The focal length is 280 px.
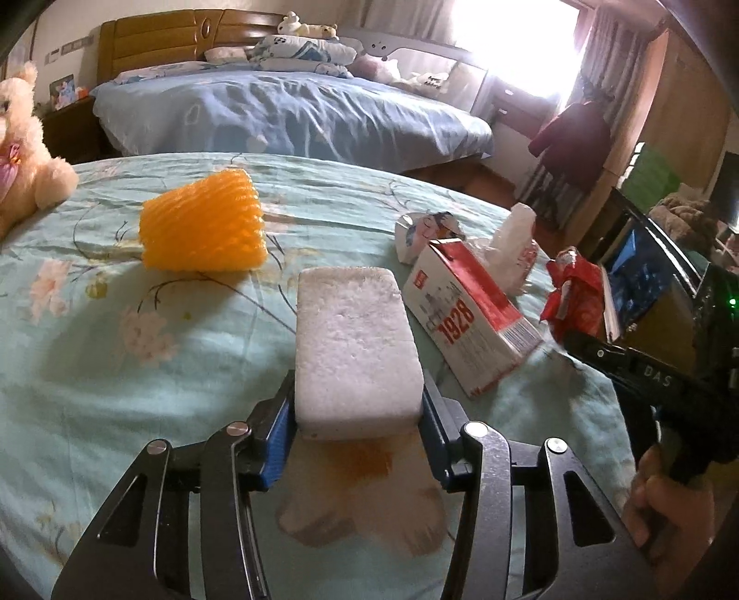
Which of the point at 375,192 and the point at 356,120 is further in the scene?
the point at 356,120

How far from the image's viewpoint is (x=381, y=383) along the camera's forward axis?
0.098m

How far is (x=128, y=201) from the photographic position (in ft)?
0.649

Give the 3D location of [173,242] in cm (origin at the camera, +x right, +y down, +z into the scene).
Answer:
(-10.2, -3.4, 13.3)

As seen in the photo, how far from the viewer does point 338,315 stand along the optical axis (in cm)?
11.7

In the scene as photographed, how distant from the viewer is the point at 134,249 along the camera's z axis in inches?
6.46

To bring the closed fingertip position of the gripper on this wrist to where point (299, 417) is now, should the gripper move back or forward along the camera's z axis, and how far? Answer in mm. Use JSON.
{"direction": "back", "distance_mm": 40}

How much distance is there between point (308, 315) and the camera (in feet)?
0.383

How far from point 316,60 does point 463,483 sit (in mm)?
1895

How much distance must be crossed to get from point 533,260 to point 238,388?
223 mm

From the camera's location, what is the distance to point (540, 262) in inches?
11.01

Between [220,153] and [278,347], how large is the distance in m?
0.284

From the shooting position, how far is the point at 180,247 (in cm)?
13.6

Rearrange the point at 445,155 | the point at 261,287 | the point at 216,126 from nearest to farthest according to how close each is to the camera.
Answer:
the point at 261,287 → the point at 216,126 → the point at 445,155

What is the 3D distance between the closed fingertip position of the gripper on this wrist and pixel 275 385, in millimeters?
39

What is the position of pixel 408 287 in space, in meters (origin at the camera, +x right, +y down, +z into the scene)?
(0.034, -0.010, 0.183)

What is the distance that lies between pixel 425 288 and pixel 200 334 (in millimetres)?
133

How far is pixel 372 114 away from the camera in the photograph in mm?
560

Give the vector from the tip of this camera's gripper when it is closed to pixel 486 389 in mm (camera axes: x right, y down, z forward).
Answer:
(73, 13, 13)

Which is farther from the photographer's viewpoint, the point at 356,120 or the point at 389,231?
the point at 356,120

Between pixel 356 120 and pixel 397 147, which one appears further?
pixel 397 147

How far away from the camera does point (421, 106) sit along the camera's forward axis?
76.3cm

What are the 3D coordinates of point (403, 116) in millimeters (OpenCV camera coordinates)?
(133, -516, 658)

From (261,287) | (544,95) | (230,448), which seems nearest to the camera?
(230,448)

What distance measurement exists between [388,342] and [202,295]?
4.58 inches

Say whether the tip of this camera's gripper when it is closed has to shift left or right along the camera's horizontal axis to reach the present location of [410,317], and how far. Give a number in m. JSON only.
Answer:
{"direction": "right", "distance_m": 0.035}

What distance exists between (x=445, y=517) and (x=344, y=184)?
0.296 metres
